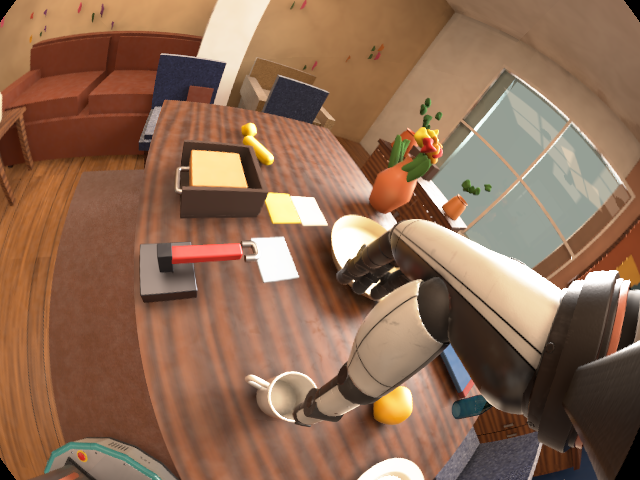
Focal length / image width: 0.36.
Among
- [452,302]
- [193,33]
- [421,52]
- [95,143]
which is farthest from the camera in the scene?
[421,52]

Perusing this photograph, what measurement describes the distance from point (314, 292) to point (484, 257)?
0.534 meters

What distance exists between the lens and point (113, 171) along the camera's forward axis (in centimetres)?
121.5

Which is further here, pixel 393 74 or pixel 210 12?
pixel 393 74

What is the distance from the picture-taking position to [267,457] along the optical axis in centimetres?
29.4

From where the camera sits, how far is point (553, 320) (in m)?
0.044

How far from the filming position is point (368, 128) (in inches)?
144.07

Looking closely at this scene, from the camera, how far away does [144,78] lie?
47.63 inches

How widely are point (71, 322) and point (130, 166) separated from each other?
1.256 metres

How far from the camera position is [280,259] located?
1.961 feet

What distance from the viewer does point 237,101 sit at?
2.440 meters

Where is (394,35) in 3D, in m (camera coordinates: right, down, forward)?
(1.028, -2.822, 2.228)

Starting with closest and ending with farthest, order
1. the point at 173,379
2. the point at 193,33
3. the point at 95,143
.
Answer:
1. the point at 173,379
2. the point at 95,143
3. the point at 193,33

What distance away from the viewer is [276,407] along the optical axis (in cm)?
36.7

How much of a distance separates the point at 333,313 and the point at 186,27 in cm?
286.0

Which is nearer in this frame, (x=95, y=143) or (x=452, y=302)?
(x=452, y=302)

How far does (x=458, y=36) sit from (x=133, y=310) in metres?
4.584

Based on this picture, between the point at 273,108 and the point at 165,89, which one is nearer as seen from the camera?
the point at 165,89

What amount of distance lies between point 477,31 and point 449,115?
4.958 feet

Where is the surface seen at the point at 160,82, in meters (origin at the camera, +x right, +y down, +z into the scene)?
(-1.090, -1.076, 1.071)

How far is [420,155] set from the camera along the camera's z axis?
2.627ft

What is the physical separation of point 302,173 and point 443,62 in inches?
130.02

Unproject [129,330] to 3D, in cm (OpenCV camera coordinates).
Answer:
(-92.2, 43.8, 80.4)
